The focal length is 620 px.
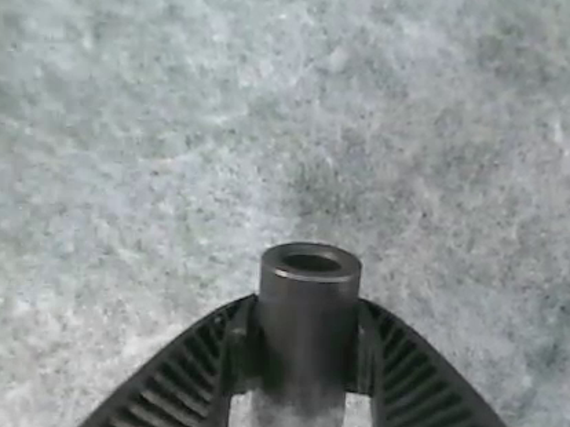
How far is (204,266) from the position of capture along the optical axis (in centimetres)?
14.4

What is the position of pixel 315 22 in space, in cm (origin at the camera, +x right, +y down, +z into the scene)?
(0.6, -4.0, 12.9)

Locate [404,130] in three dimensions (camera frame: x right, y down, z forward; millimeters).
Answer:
(25, -18, 132)

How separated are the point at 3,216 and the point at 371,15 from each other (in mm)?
93

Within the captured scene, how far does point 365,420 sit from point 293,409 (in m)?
0.040

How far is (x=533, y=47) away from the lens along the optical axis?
0.125 m

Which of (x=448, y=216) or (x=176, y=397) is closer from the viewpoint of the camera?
(x=176, y=397)

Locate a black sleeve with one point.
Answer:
[306,324]

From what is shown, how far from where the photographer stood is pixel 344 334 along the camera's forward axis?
111 millimetres

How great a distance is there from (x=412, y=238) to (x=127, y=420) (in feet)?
0.235

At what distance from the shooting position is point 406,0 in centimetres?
12.6

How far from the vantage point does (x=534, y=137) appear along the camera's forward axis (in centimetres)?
12.9

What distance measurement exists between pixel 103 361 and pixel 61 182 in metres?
0.043

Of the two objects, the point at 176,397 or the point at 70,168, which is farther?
the point at 70,168

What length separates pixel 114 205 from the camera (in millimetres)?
143

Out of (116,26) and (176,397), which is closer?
(176,397)

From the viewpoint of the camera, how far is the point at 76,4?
0.135 metres

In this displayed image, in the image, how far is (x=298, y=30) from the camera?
0.130 metres
